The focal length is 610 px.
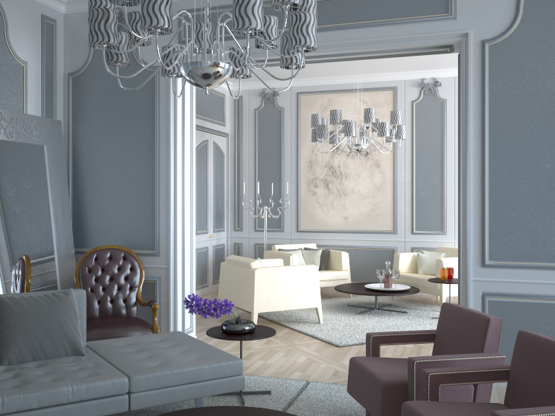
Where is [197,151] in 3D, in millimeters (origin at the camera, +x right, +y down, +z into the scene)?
(-966, -682, 7335)

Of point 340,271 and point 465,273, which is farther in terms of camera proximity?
point 340,271

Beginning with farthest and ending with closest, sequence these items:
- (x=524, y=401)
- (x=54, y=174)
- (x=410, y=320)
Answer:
(x=410, y=320) > (x=54, y=174) > (x=524, y=401)

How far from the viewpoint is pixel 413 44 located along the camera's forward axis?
4.04 m

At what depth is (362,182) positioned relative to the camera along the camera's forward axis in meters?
7.79

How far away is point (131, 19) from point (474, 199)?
7.81ft

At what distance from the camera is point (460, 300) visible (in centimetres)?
399

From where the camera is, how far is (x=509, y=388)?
256 centimetres

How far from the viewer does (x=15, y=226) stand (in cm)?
412

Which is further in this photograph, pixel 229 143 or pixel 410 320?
pixel 229 143

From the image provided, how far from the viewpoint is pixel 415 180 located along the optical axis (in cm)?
760

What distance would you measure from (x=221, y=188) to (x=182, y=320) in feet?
11.8

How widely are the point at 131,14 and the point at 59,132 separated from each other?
211cm

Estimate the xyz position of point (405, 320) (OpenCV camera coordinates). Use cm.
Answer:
(123, 108, 592)

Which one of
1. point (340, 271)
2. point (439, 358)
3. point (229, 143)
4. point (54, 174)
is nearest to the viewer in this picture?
point (439, 358)

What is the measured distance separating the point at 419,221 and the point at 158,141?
4072 mm

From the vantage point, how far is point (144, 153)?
182 inches

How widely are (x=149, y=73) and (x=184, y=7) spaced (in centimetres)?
56

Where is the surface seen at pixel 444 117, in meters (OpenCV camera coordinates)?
(2.03, -1.10, 7.48)

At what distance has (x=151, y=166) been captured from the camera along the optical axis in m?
4.60

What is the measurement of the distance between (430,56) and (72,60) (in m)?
3.86

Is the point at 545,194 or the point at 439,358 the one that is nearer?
the point at 439,358

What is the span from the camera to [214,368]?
2.98 metres
